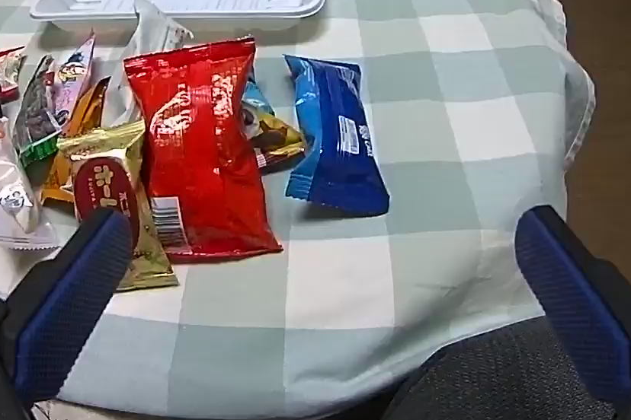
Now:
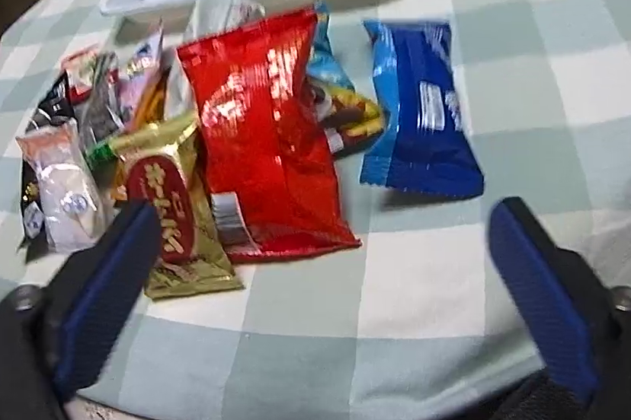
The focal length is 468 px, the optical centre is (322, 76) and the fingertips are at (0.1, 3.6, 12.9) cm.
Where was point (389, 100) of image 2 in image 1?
[313, 127]
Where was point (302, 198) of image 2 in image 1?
[235, 206]
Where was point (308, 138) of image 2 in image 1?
[242, 154]
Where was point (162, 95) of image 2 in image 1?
[99, 102]
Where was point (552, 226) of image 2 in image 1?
[448, 240]
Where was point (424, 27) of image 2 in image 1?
[339, 67]
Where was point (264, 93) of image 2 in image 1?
[208, 110]
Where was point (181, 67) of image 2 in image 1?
[125, 79]
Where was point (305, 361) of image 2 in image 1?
[240, 349]
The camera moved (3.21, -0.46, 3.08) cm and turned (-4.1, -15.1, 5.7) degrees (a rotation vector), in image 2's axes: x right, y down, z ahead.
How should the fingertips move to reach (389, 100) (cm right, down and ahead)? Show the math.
Match in image 1: (313, 127)
Lens distortion: small
Corrected for the turn = (313, 127) rotated by (4.1, 15.1, -5.7) degrees = (442, 89)
Disparity in x = 442 − 389 = 53 px
Pixels from centre = 442 − 322 = 120 px
Depth = (focal length × move right − pixels from centre × move ahead) / disparity = (468 × 3.21 − 120 × 3.08) / 53 = (1502.28 − 369.6) / 53 = 1132.68 / 53 = 21.4 cm
Right of the camera = (x − centre x) × depth / focal length = (389 − 322) × 21.4 / 468 = 3.1 cm
Down from the camera = (y − centre y) × depth / focal length = (100 − 76) × 21.4 / 468 = 1.1 cm
Offset = (right, down, depth) − fingertips = (3.1, 1.1, 21.4) − (0.1, 3.6, 12.9) = (3.0, -2.5, 8.5) cm
Would closing now pinch that exact spot? no
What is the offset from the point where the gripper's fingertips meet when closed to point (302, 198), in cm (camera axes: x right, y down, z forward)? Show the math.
Match in image 1: (235, 206)
Lens distortion: small
Corrected for the turn = (235, 206) rotated by (4.1, 15.1, -5.7) degrees = (371, 171)
Disparity in x = 371 − 302 = 69 px
Pixels from centre = 371 − 322 = 49 px
Depth = (focal length × move right − pixels from centre × move ahead) / disparity = (468 × 3.21 − 49 × 3.08) / 69 = (1502.28 − 150.92) / 69 = 1351.36 / 69 = 19.6 cm
Right of the camera ≈ -0.8 cm
Down from the camera ≈ 5.3 cm
Offset = (right, down, depth) − fingertips = (-0.8, 5.3, 19.6) − (0.1, 3.6, 12.9) = (-0.9, 1.7, 6.7) cm
Would closing now pinch that exact spot? no
